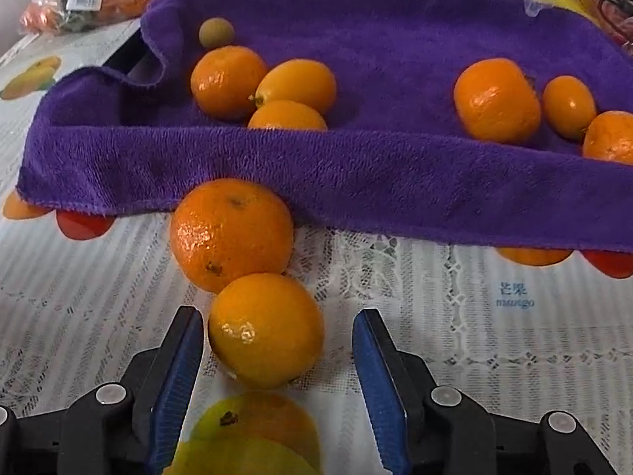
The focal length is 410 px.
the small orange at pixel (267, 328)_width: 1.3 inches
true distance the towel at pixel (400, 169) to the big orange at pixel (231, 232): 2.4 inches
